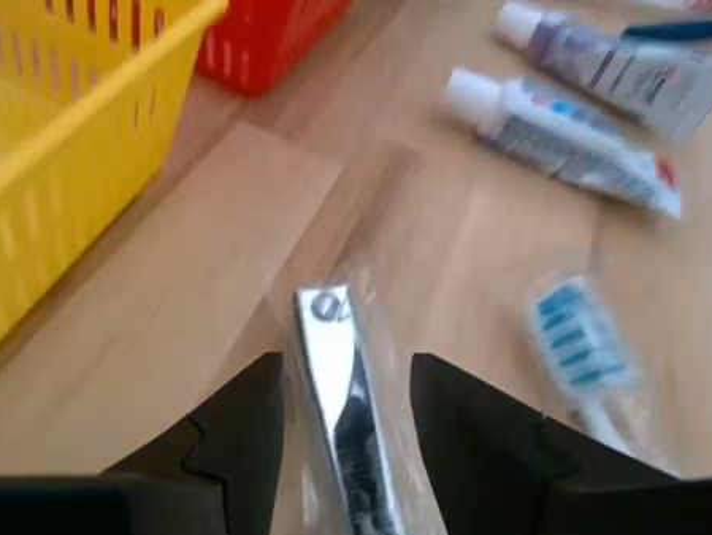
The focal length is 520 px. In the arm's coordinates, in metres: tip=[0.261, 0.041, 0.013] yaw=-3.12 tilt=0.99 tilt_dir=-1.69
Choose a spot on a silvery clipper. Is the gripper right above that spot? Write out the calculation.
Silvery clipper: pixel (349, 453)
Where the gripper would land: (331, 412)
Gap right in the picture ≈ 0.006 m
Gap up in the picture ≈ -0.009 m
Picture right, in the arm's axes = (cos(yaw), sin(yaw)) = (cos(-3.12), sin(-3.12)) = (-1.000, -0.022)
Picture up, in the arm's axes = (-sin(yaw), cos(yaw)) = (0.022, -1.000)
Move = gap right × picture right + gap up × picture up = 0.006 × (-1.000, -0.022) + (-0.009) × (0.022, -1.000) = (-0.006, 0.009) m
Target = tip + move = (0.261, 0.041) + (-0.006, 0.009) = (0.255, 0.050) m
Length of the move = √((-0.006)² + 0.009²) = 0.011 m
Lined up (within 0.02 m)? 0.011 < 0.02, so yes
